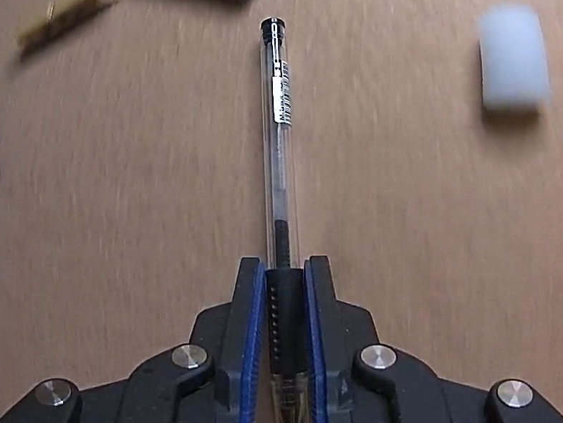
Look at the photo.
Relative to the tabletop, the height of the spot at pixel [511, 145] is 0.000 metres.
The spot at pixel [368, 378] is 0.049 metres above the tabletop.
